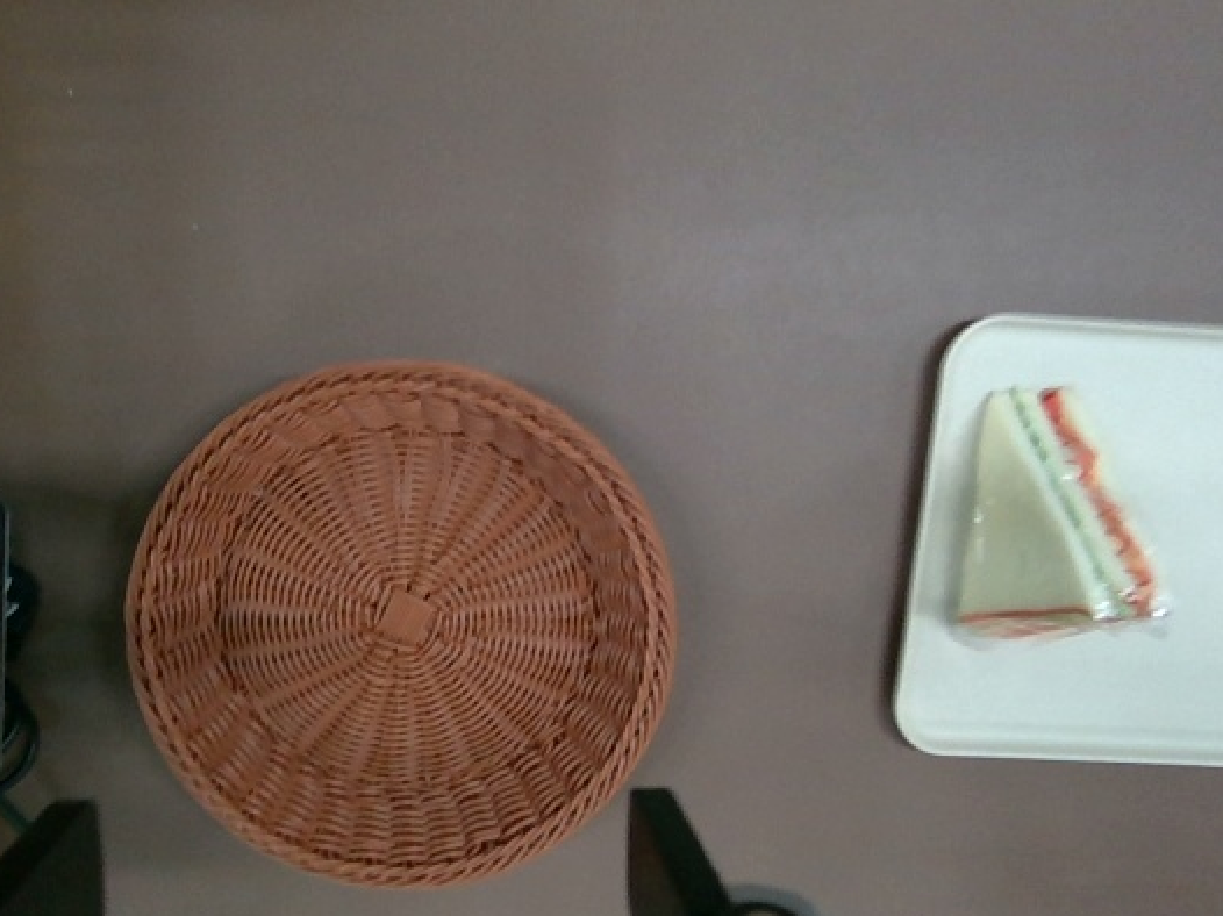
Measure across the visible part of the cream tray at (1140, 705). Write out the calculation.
Real size: about 26.9 cm
Opposite edges: (1061, 758), (1078, 319)
Apparent size = sqrt((1078 - 1061)^2 + (758 - 319)^2) = 439 px
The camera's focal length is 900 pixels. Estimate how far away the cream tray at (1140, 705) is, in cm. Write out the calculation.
Depth = focal length * real size / apparent size = 900 * 26.9 / 439 = 55.1 cm
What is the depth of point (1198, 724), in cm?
55.9
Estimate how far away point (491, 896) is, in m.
0.565
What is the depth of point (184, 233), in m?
0.495
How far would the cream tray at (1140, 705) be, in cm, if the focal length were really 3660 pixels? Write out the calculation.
Depth = focal length * real size / apparent size = 3660 * 26.9 / 439 = 224.3 cm
